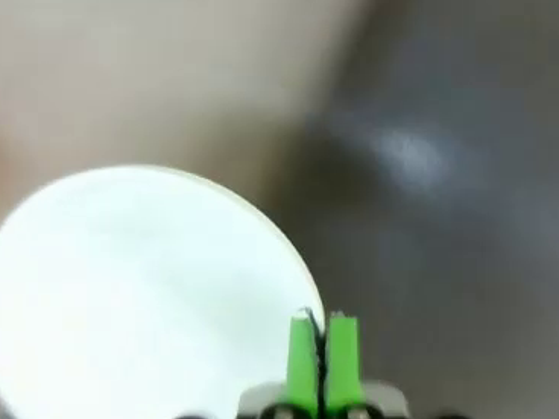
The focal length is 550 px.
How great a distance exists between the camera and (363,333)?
305 mm

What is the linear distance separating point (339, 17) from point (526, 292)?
0.609ft

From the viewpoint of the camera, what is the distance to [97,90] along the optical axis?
0.27 metres

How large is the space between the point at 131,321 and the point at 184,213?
37mm

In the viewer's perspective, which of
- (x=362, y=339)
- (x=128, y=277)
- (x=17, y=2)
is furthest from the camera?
(x=362, y=339)

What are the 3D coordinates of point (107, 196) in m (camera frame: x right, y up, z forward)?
(-0.053, 0.004, 0.163)

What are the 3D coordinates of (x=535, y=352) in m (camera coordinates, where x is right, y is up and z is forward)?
(0.157, -0.090, 0.307)

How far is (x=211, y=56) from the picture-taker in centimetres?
26.5

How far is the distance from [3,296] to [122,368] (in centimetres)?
4.5

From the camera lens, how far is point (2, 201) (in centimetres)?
29.3

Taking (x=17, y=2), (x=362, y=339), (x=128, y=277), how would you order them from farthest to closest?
(x=362, y=339)
(x=17, y=2)
(x=128, y=277)

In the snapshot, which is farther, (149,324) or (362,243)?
(362,243)

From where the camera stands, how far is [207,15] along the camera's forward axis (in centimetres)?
25.9

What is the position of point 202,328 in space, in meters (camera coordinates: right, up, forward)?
(-0.024, -0.036, 0.165)

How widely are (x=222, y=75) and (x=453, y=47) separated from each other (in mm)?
116

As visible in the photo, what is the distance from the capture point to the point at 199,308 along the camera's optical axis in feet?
0.54

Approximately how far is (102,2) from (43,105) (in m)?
0.06

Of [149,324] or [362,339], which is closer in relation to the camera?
[149,324]

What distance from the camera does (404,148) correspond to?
0.27 m

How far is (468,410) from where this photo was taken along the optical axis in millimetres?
322

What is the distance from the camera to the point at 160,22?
0.26 metres

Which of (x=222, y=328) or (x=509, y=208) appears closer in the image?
(x=222, y=328)

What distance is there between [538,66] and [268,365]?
0.20m
